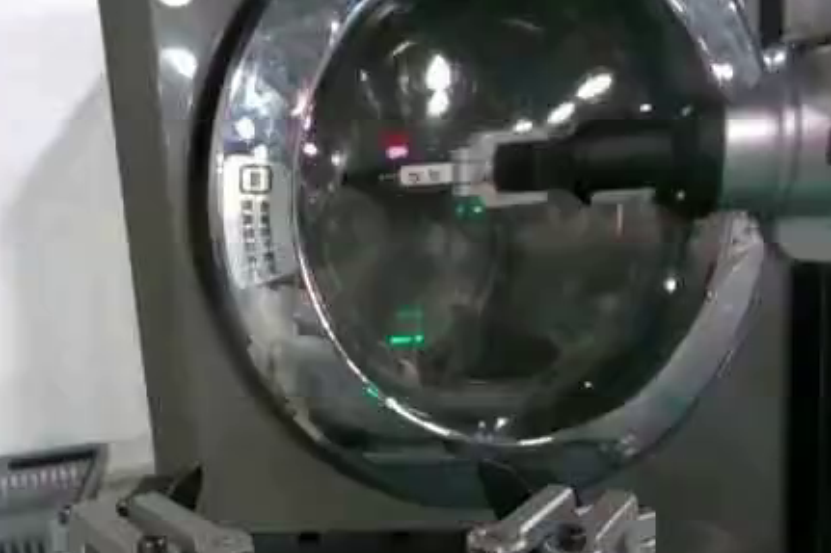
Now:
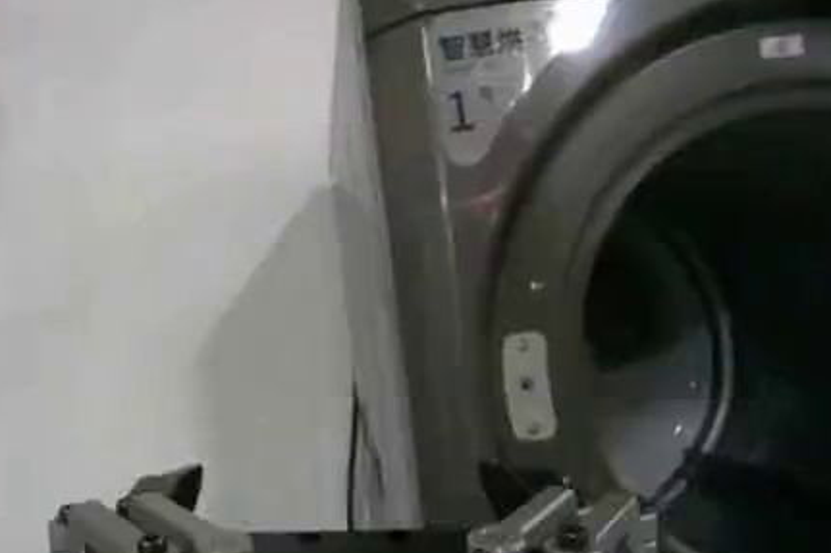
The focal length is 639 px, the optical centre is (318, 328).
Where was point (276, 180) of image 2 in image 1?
[85, 26]
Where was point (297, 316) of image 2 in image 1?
[110, 176]
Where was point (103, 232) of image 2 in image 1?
out of view
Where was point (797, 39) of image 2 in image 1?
out of view
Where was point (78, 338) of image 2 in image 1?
out of view
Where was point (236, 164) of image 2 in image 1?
[39, 5]
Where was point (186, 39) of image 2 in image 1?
out of view
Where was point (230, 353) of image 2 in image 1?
[39, 211]
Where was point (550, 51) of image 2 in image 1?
out of view
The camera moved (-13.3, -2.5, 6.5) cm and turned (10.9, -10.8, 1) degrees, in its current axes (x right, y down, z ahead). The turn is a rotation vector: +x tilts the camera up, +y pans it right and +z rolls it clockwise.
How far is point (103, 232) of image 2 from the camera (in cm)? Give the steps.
In image 1: out of view, so can't triangulate
Depth by eye ≈ 135.9 cm
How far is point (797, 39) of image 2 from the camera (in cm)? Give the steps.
In image 1: out of view, so can't triangulate
Depth by eye ≈ 52.5 cm
